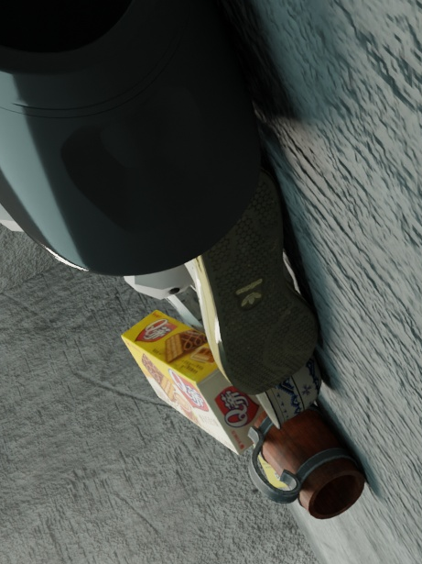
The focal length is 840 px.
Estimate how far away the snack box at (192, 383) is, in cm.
101.4
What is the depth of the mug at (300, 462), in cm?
86.7
